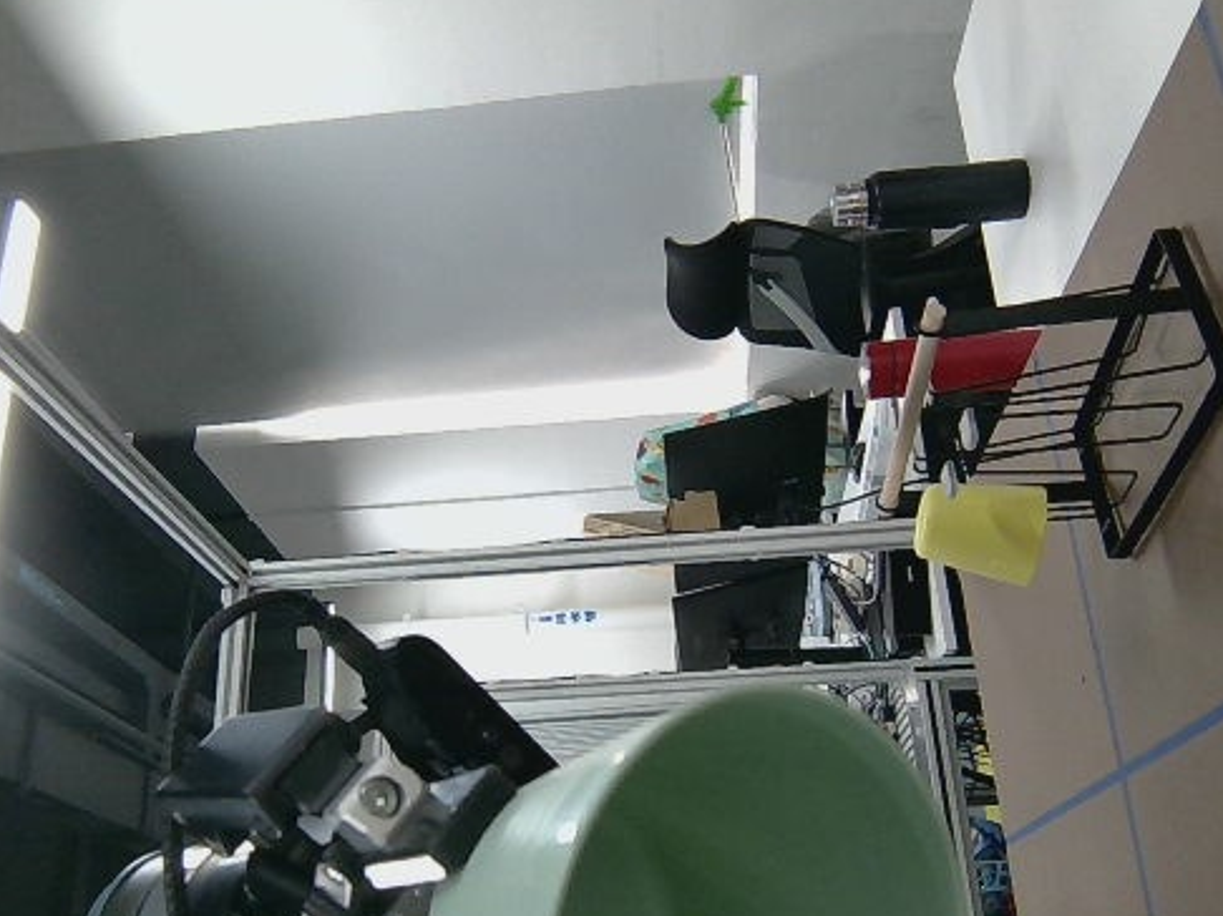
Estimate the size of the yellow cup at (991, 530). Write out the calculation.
Real size ~ 9.1 cm
Edge pixels: (917, 520), (1044, 538)
Size in the image = sqrt((1044 - 917)**2 + (538 - 520)**2) = 128 px
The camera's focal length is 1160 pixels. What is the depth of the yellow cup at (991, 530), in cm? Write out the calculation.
Distance = focal length * real size / size in the image = 1160 * 9.1 / 128 = 82.5 cm
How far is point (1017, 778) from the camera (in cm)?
126.3
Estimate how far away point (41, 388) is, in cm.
106.0
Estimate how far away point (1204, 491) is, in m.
0.770
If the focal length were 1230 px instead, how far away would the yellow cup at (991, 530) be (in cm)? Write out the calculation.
Distance = focal length * real size / size in the image = 1230 * 9.1 / 128 = 87.4 cm
